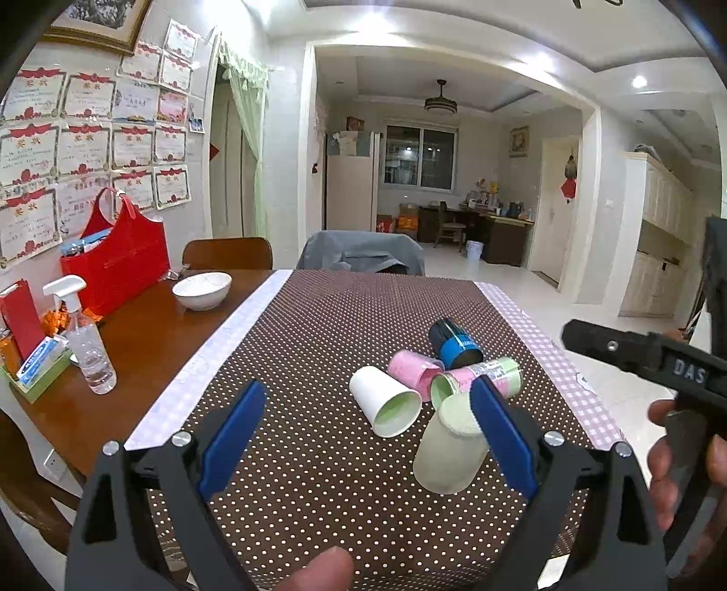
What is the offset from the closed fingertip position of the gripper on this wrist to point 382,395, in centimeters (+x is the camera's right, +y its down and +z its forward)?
(2.1, 7.2, 18.9)

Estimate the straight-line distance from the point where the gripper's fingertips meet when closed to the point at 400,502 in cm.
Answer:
21.3

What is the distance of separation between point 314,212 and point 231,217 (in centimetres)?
103.6

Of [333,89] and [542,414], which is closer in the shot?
[542,414]

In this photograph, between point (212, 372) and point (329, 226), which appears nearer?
point (212, 372)

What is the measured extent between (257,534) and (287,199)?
247.7 cm

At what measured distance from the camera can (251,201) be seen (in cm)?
220.1

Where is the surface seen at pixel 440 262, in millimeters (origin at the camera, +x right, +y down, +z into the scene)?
(1027, -572, 3713)

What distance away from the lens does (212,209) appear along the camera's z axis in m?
2.102

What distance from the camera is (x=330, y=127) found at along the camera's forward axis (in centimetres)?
363.7

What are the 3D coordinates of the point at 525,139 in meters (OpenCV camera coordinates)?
(2.633, -2.707, 3.445)

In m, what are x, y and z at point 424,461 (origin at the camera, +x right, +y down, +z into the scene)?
(0.062, 0.164, 0.257)

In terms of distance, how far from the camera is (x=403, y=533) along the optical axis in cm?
20.7

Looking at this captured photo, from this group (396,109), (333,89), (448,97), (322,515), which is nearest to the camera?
(322,515)

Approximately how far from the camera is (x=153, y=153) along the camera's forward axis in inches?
32.70

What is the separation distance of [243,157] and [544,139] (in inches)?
157.21

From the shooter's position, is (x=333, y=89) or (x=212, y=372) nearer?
(x=212, y=372)

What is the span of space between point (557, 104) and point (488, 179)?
2338 millimetres

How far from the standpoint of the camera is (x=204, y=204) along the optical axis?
1.366 metres

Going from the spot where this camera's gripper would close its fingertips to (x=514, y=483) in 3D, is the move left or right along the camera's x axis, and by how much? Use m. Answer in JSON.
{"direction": "right", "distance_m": 0.044}

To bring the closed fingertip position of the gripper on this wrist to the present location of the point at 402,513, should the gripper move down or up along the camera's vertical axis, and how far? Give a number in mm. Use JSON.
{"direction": "down", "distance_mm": 183}

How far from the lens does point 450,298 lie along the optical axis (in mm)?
753

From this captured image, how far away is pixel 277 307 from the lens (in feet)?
2.149

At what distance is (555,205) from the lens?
3.246 metres

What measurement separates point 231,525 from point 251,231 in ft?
8.072

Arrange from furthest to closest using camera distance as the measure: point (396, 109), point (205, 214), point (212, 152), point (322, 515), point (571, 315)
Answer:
point (396, 109)
point (571, 315)
point (212, 152)
point (205, 214)
point (322, 515)

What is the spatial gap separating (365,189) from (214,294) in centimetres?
352.6
